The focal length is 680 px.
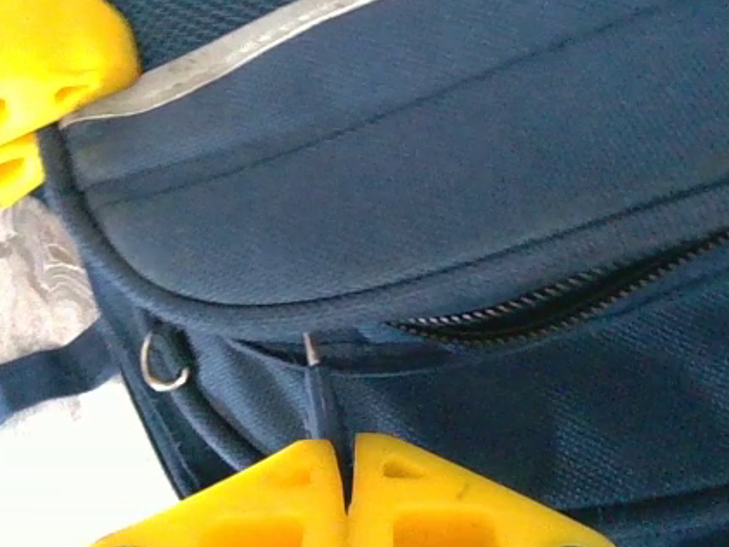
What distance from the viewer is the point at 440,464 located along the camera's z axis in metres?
0.08

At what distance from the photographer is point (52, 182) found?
0.314ft

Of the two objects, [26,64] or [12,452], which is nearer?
[26,64]

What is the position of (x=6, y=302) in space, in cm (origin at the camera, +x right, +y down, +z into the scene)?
(-15.3, 1.2, 28.3)

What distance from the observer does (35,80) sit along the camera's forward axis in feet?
0.27

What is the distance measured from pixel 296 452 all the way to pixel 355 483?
0.034 feet

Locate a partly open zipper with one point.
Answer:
(563, 296)

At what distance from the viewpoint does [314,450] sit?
0.09 metres

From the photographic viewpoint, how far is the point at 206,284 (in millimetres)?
99

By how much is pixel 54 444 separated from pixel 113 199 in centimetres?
20.0

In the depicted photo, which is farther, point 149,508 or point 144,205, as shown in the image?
point 149,508

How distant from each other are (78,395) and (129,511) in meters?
0.05

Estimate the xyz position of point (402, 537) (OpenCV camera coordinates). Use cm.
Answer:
(0.4, 2.8, 7.3)

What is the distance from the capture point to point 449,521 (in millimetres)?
75

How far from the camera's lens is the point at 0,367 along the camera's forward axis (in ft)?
0.90

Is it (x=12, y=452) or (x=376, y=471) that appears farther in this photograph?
(x=12, y=452)

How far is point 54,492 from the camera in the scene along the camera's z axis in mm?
262
